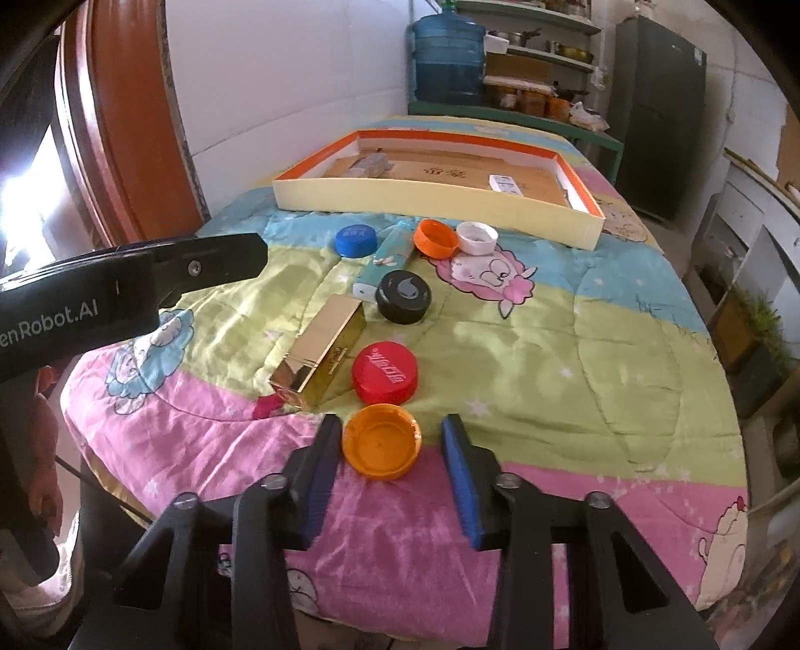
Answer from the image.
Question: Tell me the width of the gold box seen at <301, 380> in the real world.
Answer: 23 mm

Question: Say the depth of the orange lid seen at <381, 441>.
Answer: 119 mm

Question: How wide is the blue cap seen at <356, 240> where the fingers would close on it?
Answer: 30 mm

